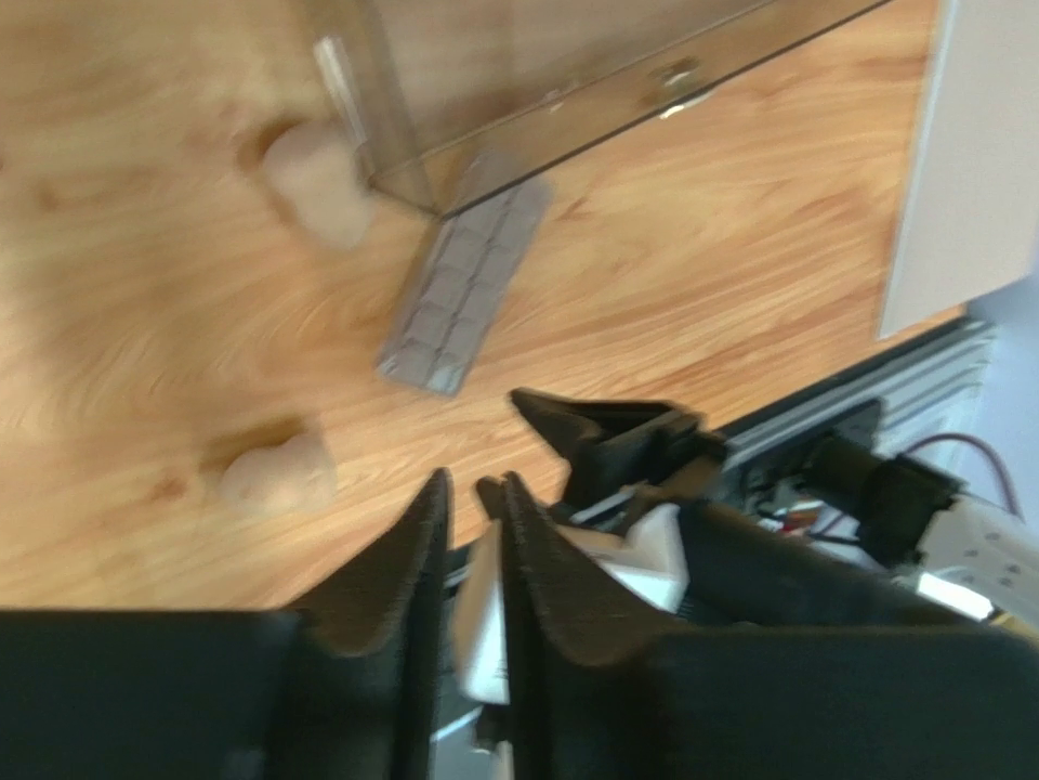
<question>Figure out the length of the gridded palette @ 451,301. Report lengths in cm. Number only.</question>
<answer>11.2</answer>
